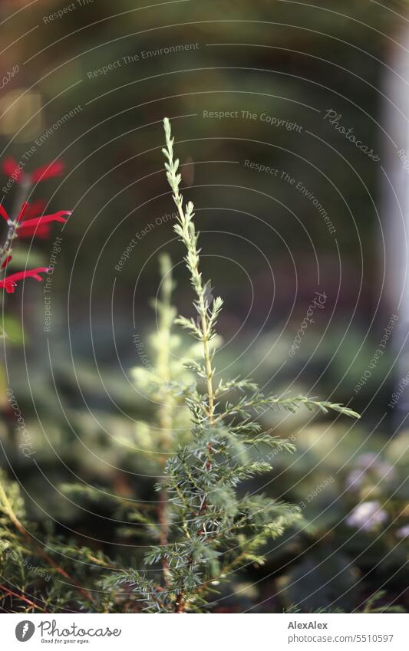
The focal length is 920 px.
[request] Calculate the distance from the vertical plant stem located at (166, 396) to the purple flower located at (367, 516).
[reply] about 16 cm
[request] Which would the camera see as farther away: the upright green sprig located at (213, 464) or the vertical plant stem located at (166, 396)?
[reply] the vertical plant stem
[request] The surface at (246, 552) and the surface at (139, 490): which of them is farther from the lens?
[reply] the surface at (139, 490)
[request] Please tell me the depth of the purple flower located at (367, 516) as seen from the camera.
[reply] about 64 cm
[request] For this image, determine the depth of the red tubular flower located at (46, 219).
[reply] about 57 cm
